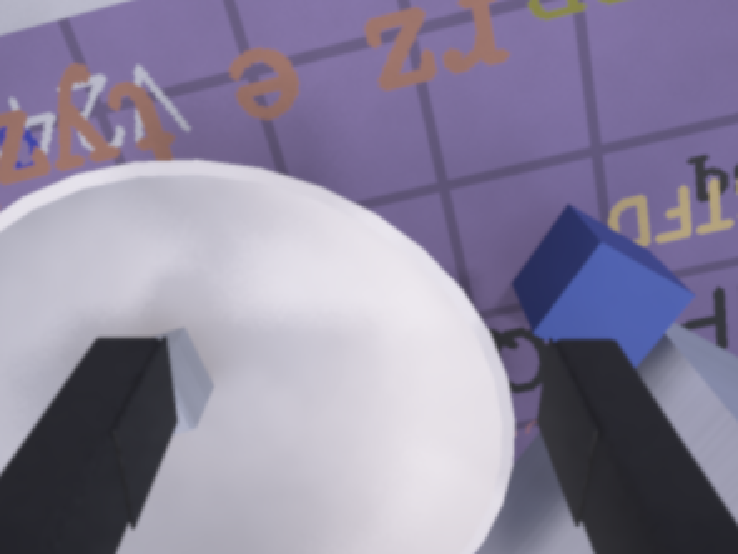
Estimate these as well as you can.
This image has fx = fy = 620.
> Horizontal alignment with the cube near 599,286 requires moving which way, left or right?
Right, I think.
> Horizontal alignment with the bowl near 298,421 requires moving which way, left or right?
Left, I think.
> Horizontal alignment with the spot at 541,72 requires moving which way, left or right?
Right, I think.
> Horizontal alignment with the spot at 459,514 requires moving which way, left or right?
Right, I think.
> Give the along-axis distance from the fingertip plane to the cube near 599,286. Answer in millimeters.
About 43 mm.
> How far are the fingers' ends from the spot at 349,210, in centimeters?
3.6 cm, roughly.
